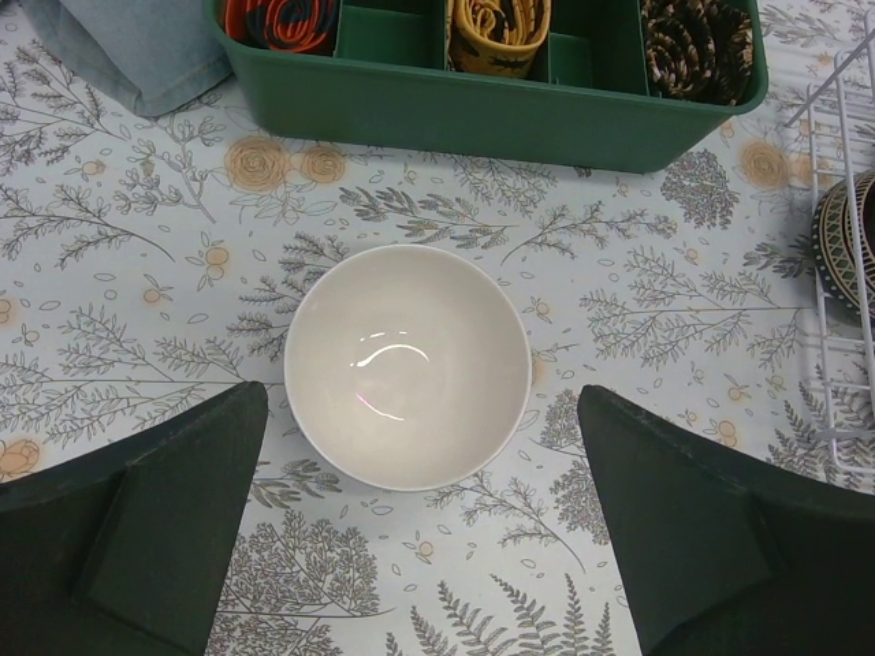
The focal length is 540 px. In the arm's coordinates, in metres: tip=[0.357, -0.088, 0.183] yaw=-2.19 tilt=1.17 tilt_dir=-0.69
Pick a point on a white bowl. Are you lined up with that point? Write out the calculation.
White bowl: pixel (408, 358)
Going straight down, the gripper lands at: (377, 443)
Error right in the picture ≈ 0.017 m
Error up in the picture ≈ 0.050 m
Picture right, in the arm's axes = (cos(yaw), sin(yaw)) = (cos(-2.19), sin(-2.19)) = (-0.580, -0.814)
Picture up, in the arm's axes = (-sin(yaw), cos(yaw)) = (0.814, -0.580)
Move = error right * picture right + error up * picture up = 0.017 * (-0.580, -0.814) + 0.050 * (0.814, -0.580) = (0.031, -0.043) m
Goal = tip + move = (0.357, -0.088) + (0.031, -0.043) = (0.388, -0.131) m
Distance to move = sqrt(0.031^2 + (-0.043)^2) = 0.053 m
Lined up (within 0.02 m)? 0.053 >= 0.02, so no
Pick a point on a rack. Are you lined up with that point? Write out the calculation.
Rack: pixel (840, 105)
Going straight down, the gripper lands at: (377, 443)
Error right in the picture ≈ 0.314 m
Error up in the picture ≈ 0.236 m
Picture right, in the arm's axes = (cos(yaw), sin(yaw)) = (cos(-2.19), sin(-2.19)) = (-0.580, -0.814)
Picture up, in the arm's axes = (-sin(yaw), cos(yaw)) = (0.814, -0.580)
Move = error right * picture right + error up * picture up = 0.314 * (-0.580, -0.814) + 0.236 * (0.814, -0.580) = (0.010, -0.392) m
Goal = tip + move = (0.357, -0.088) + (0.010, -0.392) = (0.367, -0.480) m
Distance to move = sqrt(0.010^2 + (-0.392)^2) = 0.392 m
Lined up (within 0.02 m)? 0.392 >= 0.02, so no
